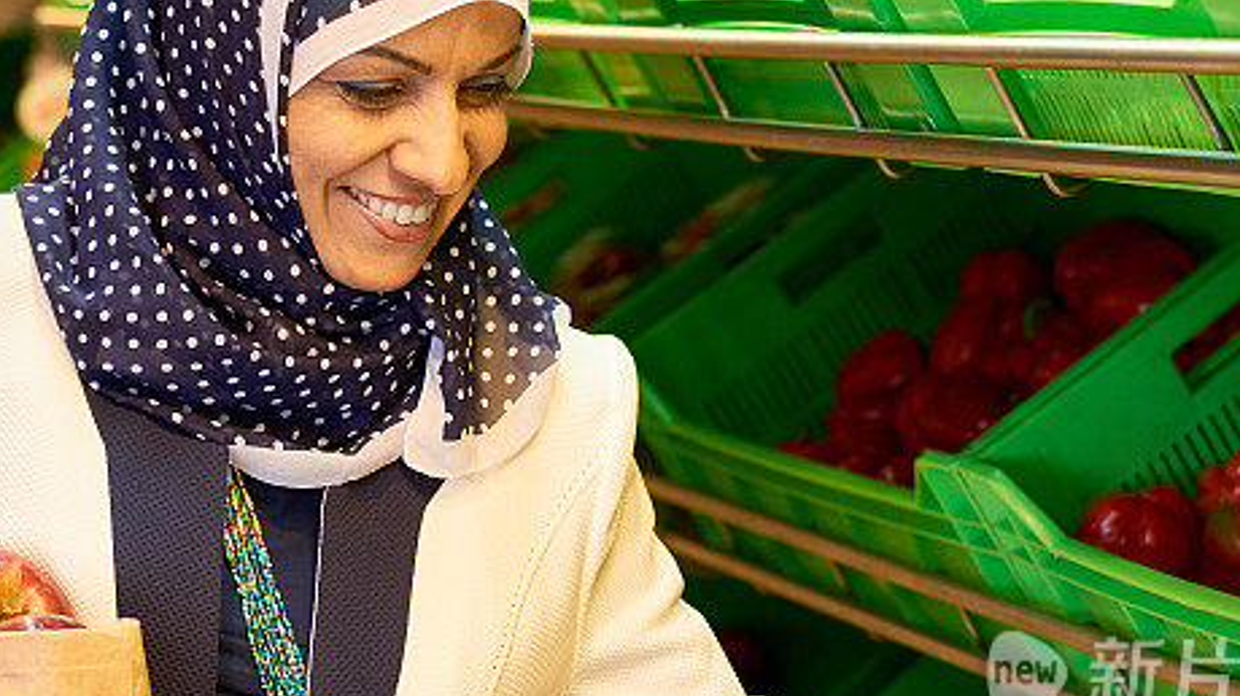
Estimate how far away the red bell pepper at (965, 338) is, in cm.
284.8
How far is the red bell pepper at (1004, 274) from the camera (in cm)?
287.3
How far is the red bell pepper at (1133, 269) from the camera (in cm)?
272.3
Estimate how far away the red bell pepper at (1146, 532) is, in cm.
227.5
